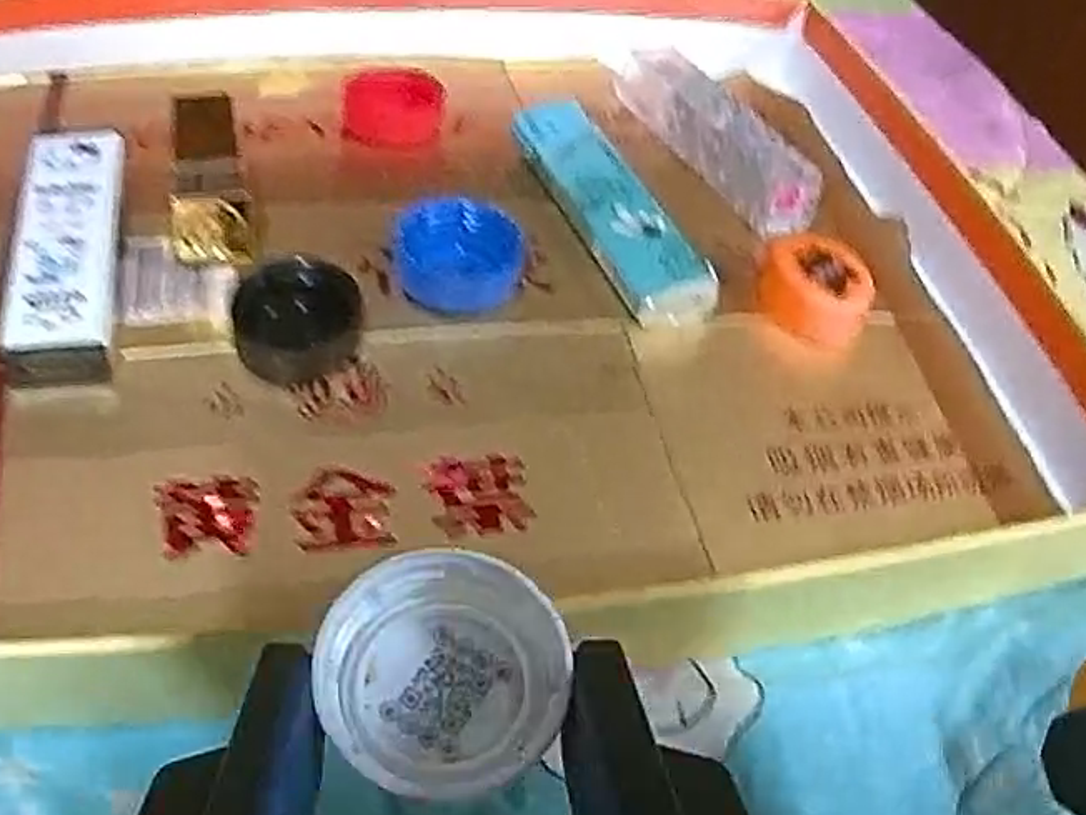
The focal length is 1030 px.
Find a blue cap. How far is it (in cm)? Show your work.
Pixel: (453, 247)
Edges: (392, 255), (527, 255)
Span in pixels = 527 - 392 = 135 px
Actual span ≈ 3.2 cm
Depth = focal length × actual span / span in pixels = 1030 × 3.2 / 135 = 24.4 cm
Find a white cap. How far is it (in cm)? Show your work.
Pixel: (443, 654)
Edges: (441, 550), (441, 797)
Span in pixels = 797 - 550 = 247 px
Actual span ≈ 3.0 cm
Depth = focal length × actual span / span in pixels = 1030 × 3.0 / 247 = 12.5 cm
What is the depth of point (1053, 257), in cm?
30.3
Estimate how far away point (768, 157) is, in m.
0.27
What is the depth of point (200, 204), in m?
0.23
